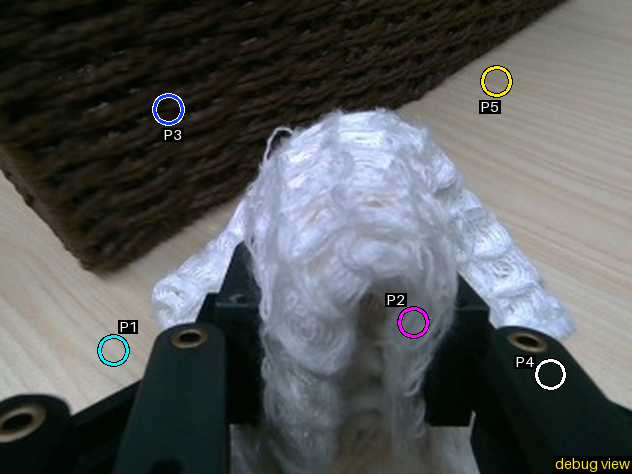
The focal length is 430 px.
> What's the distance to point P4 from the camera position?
0.062 m
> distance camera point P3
0.147 m
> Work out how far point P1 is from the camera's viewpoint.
0.149 m
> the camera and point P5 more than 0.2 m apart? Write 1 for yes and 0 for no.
1
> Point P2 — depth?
0.071 m
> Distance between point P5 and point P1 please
0.247 m
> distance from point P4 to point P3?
0.135 m
